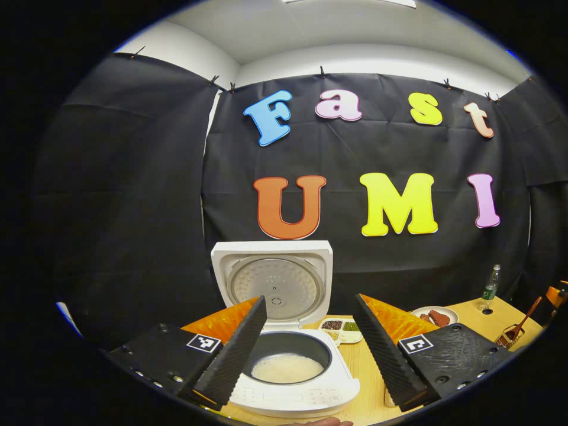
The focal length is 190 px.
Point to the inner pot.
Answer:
(287, 367)

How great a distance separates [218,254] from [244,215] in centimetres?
53.0

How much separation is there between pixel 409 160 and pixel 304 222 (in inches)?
22.37

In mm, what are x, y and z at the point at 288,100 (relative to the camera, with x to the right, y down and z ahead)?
(-7, -669, 828)

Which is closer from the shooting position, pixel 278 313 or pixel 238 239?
pixel 278 313

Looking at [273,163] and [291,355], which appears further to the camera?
[273,163]

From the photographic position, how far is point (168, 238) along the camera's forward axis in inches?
28.26

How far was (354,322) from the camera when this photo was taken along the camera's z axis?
0.554 m

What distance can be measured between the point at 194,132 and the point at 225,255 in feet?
2.727

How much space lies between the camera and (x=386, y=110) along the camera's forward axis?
692mm

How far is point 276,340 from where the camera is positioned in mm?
328

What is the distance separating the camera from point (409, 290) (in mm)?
631

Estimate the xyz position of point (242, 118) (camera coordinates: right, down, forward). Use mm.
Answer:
(-246, -574, 893)

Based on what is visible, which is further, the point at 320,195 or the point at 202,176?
the point at 202,176

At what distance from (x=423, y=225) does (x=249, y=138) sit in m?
0.945

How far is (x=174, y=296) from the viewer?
0.680 meters

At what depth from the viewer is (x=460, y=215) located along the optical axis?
22.31 inches

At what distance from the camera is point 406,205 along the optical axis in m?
0.671
